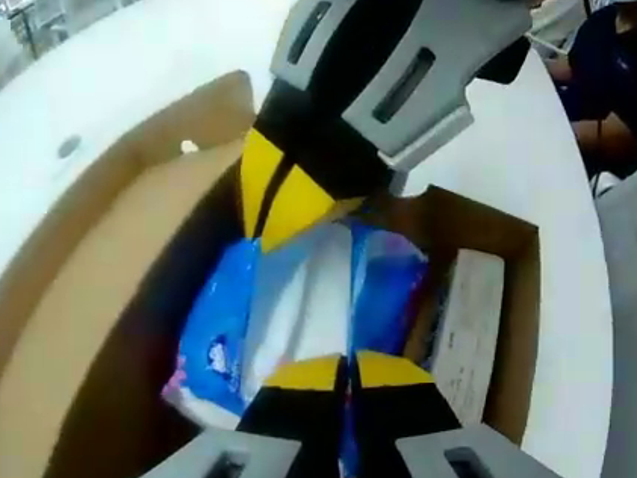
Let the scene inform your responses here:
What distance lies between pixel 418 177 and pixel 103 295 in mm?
251

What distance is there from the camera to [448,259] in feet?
0.546

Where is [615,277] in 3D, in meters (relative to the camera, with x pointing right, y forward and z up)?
(0.289, 0.212, -0.048)

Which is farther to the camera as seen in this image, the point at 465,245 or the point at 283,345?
the point at 465,245

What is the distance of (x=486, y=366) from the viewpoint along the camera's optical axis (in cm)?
11.7

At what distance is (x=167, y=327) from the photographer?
0.131 metres

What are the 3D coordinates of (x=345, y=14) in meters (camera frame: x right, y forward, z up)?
(0.007, 0.086, 0.074)

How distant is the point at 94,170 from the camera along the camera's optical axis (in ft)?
0.681

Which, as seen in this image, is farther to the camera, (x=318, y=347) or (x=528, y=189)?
(x=528, y=189)

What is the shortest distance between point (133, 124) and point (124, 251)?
0.797ft

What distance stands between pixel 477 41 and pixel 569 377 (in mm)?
234

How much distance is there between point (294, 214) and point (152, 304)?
0.072 metres

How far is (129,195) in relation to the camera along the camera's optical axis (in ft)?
0.719

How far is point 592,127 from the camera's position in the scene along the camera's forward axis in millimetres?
548

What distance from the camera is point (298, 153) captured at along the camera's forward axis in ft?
0.352

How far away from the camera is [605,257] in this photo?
22.9 cm

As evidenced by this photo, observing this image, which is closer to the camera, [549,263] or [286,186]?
[286,186]

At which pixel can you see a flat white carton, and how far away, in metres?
(466, 327), 0.129 metres
